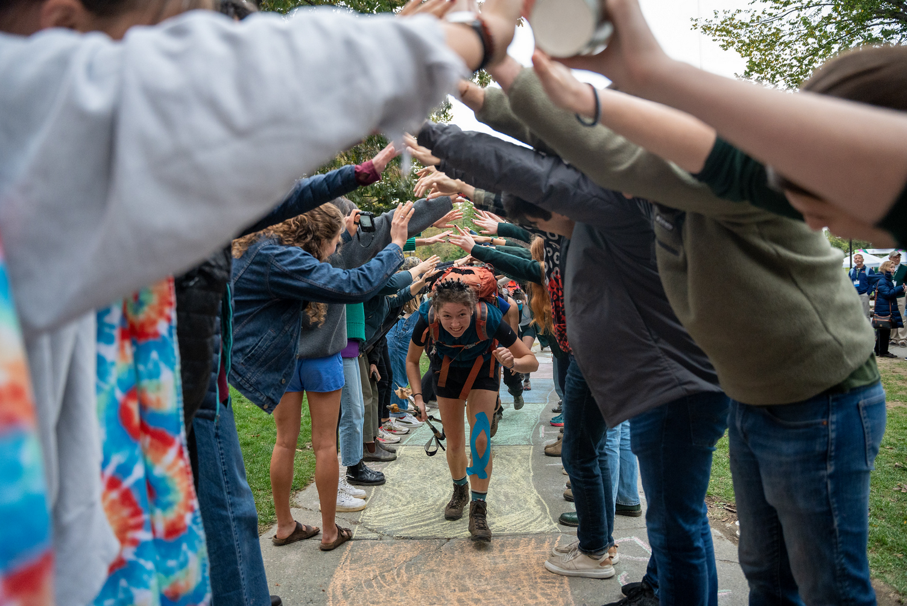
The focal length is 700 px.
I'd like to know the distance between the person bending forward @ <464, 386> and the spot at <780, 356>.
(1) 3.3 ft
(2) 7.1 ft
2
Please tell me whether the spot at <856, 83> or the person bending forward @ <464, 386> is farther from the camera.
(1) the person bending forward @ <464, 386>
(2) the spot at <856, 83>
1
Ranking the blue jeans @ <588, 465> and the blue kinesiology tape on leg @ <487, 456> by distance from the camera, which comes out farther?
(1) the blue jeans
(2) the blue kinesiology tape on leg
2
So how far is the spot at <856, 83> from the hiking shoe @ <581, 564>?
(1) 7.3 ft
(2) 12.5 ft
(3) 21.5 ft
1
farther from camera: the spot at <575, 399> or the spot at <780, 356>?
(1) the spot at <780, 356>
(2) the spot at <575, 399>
2
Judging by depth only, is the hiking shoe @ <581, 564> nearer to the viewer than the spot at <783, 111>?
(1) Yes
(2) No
2
